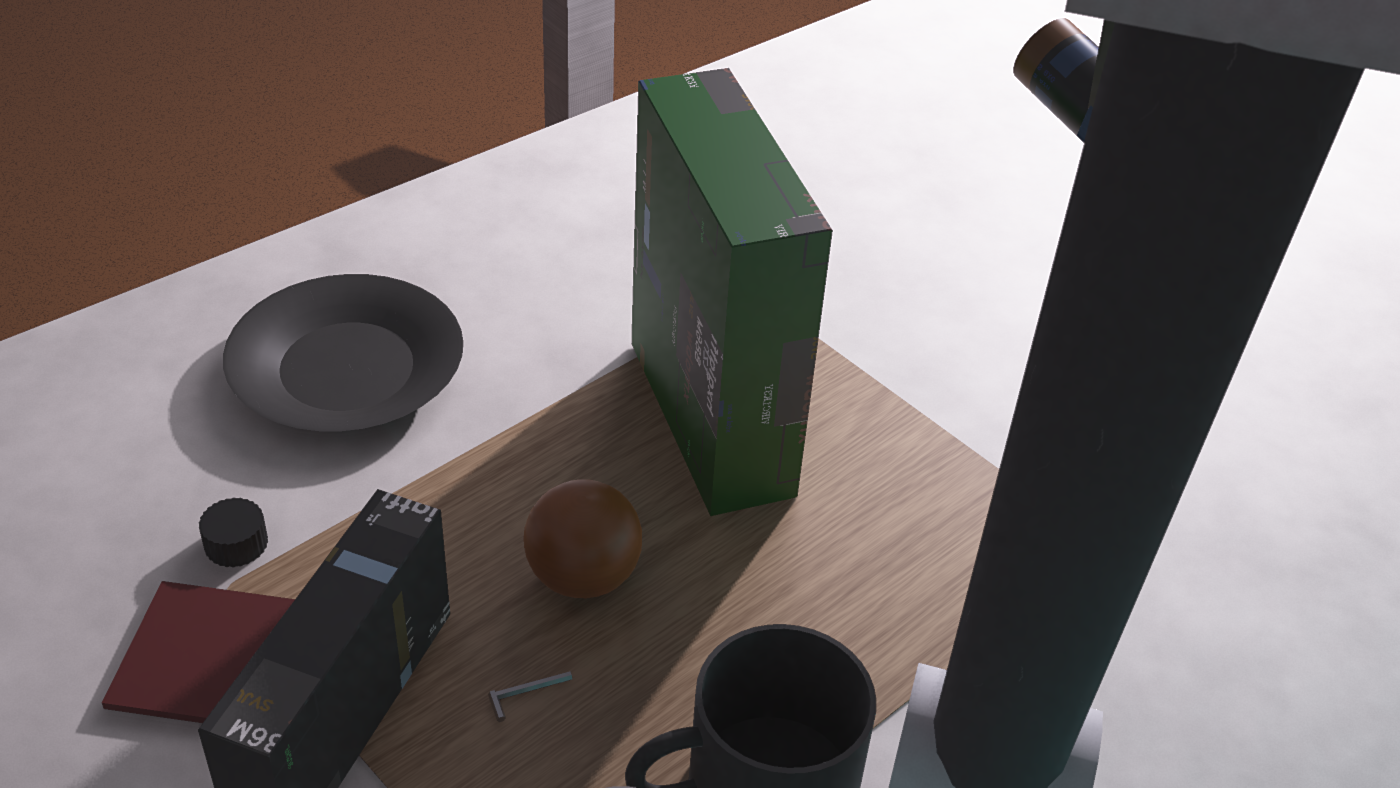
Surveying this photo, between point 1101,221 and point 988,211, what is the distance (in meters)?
0.823

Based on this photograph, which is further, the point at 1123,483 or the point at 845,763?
the point at 845,763

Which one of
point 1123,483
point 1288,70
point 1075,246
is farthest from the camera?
point 1123,483

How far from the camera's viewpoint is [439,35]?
2.859m

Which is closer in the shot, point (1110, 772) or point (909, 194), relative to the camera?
point (1110, 772)

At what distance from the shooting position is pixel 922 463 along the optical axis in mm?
1009

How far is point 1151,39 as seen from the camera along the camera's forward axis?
0.353m

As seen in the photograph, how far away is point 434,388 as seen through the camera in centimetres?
101.4

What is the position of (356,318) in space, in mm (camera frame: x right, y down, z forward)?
(-230, -51, 1077)

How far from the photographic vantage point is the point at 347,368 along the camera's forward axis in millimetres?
1043

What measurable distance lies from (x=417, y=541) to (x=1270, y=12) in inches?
23.15

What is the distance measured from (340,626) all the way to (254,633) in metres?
0.120

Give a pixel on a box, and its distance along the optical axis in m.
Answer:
[335, 655], 0.771 m

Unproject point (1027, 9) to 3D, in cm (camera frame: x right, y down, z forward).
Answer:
(29.1, -34.2, 143.1)

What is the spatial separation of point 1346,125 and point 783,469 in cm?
65.6

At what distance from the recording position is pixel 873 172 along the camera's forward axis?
1.238m

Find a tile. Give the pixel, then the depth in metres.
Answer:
(191, 650), 0.870 metres

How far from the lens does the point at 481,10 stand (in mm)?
2928

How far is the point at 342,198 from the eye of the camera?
249.8 cm
